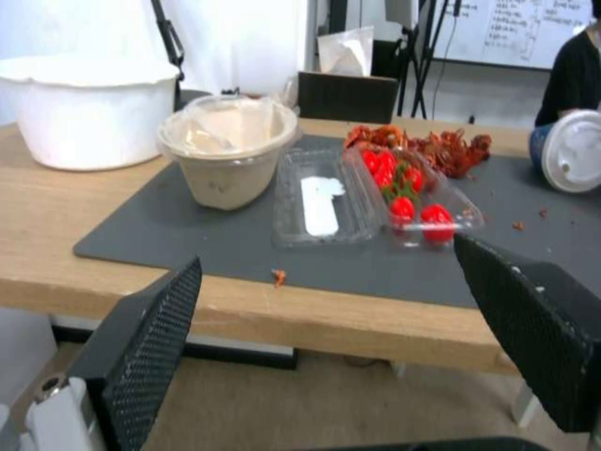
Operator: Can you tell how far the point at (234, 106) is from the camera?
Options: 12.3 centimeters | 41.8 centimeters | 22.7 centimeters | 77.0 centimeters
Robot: 41.8 centimeters
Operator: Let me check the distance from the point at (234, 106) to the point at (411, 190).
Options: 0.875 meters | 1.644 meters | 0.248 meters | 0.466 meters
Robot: 0.248 meters
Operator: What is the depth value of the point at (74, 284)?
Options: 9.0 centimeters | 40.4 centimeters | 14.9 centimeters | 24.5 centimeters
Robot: 24.5 centimeters
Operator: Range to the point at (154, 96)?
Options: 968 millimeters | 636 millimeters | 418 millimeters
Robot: 418 millimeters
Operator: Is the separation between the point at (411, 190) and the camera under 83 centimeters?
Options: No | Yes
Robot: Yes
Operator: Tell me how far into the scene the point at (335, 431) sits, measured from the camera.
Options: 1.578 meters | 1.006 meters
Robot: 1.006 meters
